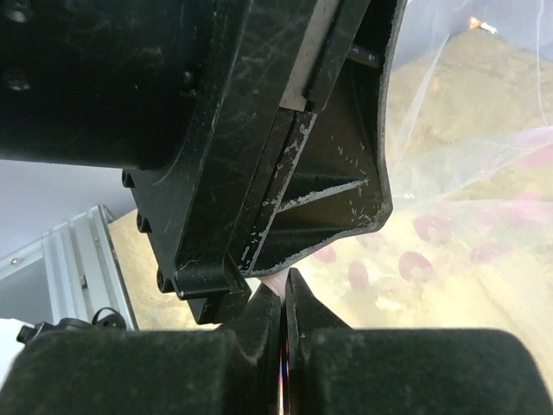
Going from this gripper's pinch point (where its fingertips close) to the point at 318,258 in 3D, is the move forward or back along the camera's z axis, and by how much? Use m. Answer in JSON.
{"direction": "forward", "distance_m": 0.290}

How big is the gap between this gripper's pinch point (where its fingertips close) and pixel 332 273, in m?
0.285

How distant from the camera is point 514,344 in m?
0.033

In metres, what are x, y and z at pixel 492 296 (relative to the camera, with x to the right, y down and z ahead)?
(0.217, 0.090, 0.367)

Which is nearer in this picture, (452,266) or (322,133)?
(322,133)

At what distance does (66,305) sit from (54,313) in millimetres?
17

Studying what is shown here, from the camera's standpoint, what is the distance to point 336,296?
1.326 ft

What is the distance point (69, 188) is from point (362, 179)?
513 millimetres

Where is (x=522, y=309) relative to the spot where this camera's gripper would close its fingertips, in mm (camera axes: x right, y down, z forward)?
(236, 71, 205)

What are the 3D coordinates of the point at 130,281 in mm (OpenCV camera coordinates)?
(-185, 94, 479)

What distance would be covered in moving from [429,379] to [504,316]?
0.394m

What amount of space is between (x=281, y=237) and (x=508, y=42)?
69.2 centimetres

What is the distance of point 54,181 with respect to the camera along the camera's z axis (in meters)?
0.512

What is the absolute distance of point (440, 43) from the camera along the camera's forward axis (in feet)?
2.153

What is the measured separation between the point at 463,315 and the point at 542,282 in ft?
0.286

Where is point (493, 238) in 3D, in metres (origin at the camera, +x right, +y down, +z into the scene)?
(0.240, 0.034, 0.405)

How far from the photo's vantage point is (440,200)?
45.2cm

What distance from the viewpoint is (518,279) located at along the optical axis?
0.370 metres

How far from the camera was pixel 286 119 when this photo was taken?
7.7 cm

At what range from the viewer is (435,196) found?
0.455 meters

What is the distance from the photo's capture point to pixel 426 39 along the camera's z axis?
2.129 feet

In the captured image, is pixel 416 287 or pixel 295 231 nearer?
pixel 295 231

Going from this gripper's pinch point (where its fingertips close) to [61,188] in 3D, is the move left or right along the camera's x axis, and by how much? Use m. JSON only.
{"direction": "left", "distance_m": 0.299}

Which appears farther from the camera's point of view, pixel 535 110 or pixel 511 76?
pixel 511 76

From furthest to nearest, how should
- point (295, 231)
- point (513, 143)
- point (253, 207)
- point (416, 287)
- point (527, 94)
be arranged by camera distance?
point (527, 94) > point (513, 143) > point (416, 287) > point (295, 231) > point (253, 207)

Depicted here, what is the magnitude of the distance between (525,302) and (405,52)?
461 mm

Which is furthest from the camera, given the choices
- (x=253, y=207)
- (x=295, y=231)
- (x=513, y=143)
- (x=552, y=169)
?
(x=513, y=143)
